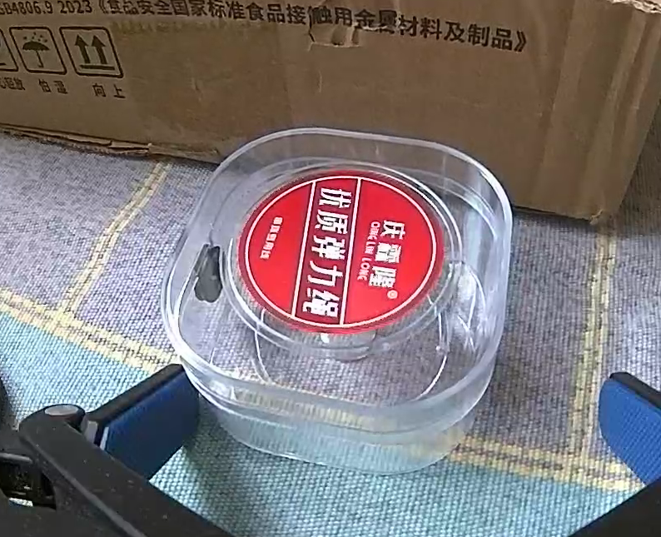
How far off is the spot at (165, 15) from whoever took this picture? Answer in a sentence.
The distance from the camera to the spot at (165, 15) is 6.2 in.
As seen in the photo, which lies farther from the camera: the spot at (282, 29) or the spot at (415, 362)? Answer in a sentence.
Of the spot at (282, 29) and the spot at (415, 362), the one with the larger depth is the spot at (282, 29).
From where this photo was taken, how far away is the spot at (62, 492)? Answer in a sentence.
From where the picture was taken, the spot at (62, 492) is about 3.0 in away.
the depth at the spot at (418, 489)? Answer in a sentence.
Measured from the camera, the spot at (418, 489) is 5.5 in away.
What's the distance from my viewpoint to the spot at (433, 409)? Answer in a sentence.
Relative to the camera, the spot at (433, 409) sits at a depth of 4.7 in.
